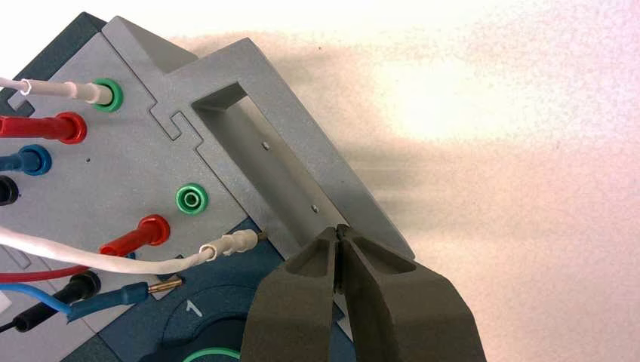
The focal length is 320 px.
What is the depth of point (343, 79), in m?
0.21
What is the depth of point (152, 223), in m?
0.14
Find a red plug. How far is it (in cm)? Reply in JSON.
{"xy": [139, 231], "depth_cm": 13.4}
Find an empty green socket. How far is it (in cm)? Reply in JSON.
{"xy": [191, 200], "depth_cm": 13.9}
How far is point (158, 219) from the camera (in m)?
0.14
